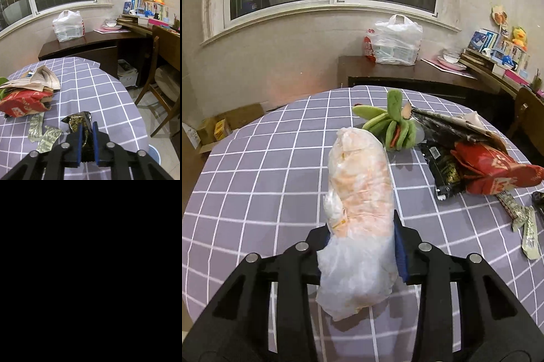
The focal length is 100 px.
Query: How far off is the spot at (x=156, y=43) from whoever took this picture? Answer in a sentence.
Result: From where the picture was taken, the spot at (x=156, y=43) is about 47.4 cm away.
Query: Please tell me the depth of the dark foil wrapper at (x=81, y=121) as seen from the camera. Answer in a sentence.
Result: Looking through the camera, the dark foil wrapper at (x=81, y=121) is about 12.4 cm away.
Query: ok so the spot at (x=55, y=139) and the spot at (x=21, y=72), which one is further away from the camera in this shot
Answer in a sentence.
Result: Seen from the camera, of the spot at (x=55, y=139) and the spot at (x=21, y=72) the further one is the spot at (x=21, y=72).
